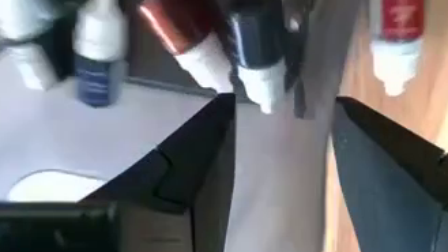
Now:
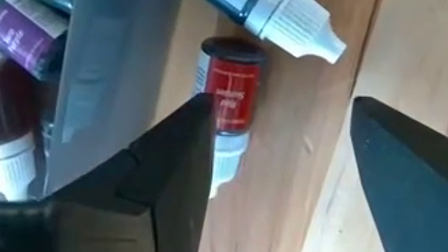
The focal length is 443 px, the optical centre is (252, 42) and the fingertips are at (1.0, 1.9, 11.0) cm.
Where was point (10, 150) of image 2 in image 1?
[202, 50]
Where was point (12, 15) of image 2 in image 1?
out of view
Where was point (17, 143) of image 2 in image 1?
[204, 45]
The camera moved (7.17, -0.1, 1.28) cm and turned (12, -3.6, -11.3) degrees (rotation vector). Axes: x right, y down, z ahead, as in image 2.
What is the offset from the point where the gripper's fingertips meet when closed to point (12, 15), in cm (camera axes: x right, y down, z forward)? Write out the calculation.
In image 1: out of view, so can't triangulate
Depth: about 12.5 cm
Right of the camera = (x - centre x) * depth / focal length = (12 - 252) * 12.5 / 443 = -6.8 cm
Down from the camera = (y - centre y) * depth / focal length = (15 - 42) * 12.5 / 443 = -0.8 cm
Offset = (right, down, depth) - fingertips = (-6.8, -0.8, 12.5) - (1.0, 1.9, 11.0) = (-7.8, -2.7, 1.5) cm
Would the fingertips close on that exact spot? no
